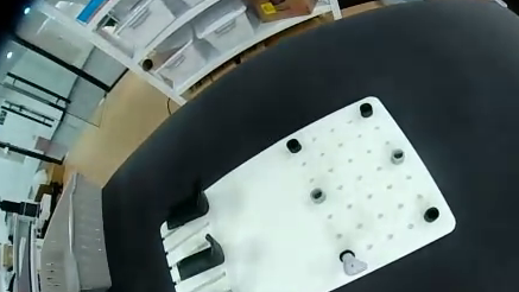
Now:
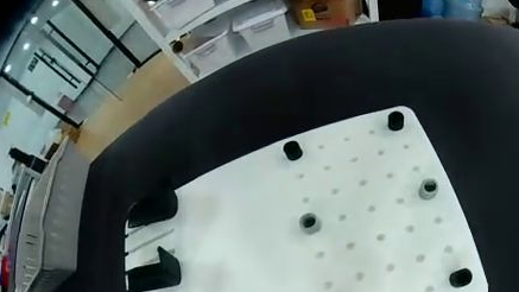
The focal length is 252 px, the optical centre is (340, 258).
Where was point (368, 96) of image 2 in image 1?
[342, 93]
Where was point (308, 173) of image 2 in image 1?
[308, 161]
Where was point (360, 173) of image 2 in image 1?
[347, 154]
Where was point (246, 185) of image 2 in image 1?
[263, 177]
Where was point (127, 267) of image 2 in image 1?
[172, 262]
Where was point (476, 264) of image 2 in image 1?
[442, 203]
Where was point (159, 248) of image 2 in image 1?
[207, 236]
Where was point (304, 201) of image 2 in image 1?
[310, 181]
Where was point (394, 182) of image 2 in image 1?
[373, 155]
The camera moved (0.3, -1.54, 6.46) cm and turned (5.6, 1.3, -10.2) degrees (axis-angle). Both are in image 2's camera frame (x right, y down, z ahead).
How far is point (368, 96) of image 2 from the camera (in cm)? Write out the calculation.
Same point in image 1: (342, 93)
Lens distortion: too large to triangulate
Depth by eye ≈ 18.5 cm
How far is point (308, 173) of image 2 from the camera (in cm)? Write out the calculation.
Same point in image 1: (308, 161)
Lens distortion: too large to triangulate
Depth by eye ≈ 17.2 cm
